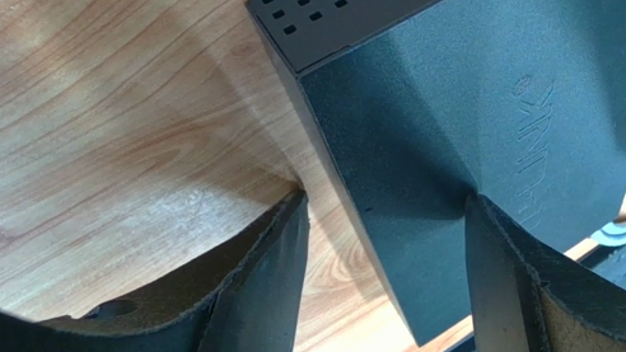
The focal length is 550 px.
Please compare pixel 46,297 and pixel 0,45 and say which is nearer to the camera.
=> pixel 0,45
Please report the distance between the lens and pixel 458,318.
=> 207 millimeters
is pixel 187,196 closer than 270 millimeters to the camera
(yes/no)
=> yes
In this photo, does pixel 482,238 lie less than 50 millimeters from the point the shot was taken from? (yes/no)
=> no
